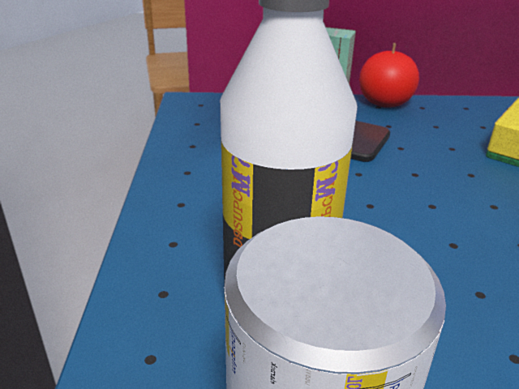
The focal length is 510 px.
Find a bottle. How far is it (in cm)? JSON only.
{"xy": [285, 126], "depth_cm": 21.5}
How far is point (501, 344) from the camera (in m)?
0.289
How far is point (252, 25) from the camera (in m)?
0.893
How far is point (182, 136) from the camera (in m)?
0.502
